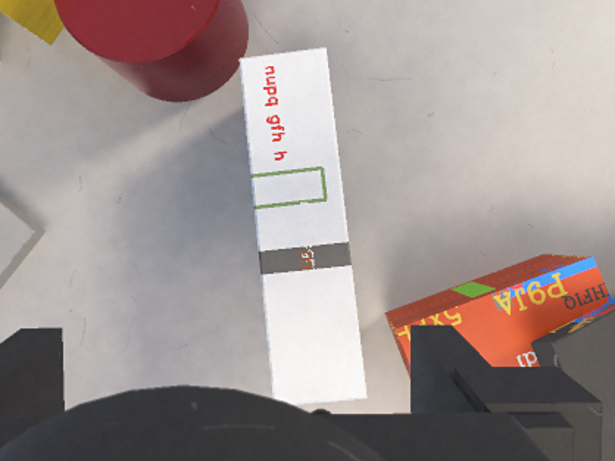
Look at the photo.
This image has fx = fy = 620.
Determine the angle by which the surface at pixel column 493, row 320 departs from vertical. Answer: 90 degrees
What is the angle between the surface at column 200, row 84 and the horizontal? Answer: 90 degrees
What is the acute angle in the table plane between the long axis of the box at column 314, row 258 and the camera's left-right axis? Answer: 84 degrees
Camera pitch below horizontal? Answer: 87 degrees
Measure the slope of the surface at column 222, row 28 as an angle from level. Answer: 90 degrees
